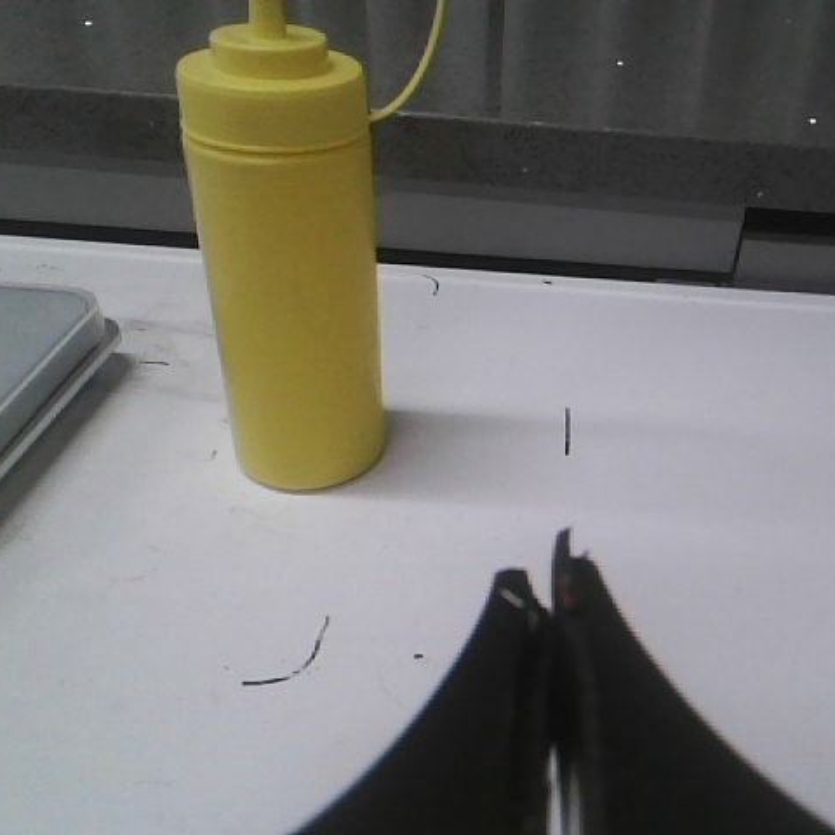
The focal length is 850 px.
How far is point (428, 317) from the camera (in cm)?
48.6
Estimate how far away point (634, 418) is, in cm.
41.6
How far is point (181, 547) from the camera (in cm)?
32.4
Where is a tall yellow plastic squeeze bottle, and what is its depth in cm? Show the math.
Pixel: (277, 146)
Edge pixels: (204, 252), (372, 235)
Size in pixels = sqrt((372 - 204)^2 + (252 - 235)^2) = 169 px
Actual size: about 5.8 cm
Distance from the camera = focal length * actual size / size in pixels = 850 * 5.8 / 169 = 29.2 cm
